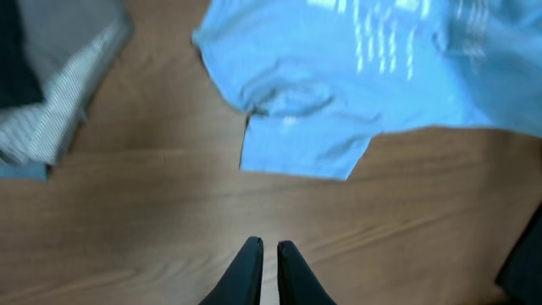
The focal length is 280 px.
How far would my fingertips travel in a straight line to get to the black cloth at 19,85?
approx. 28.6 cm
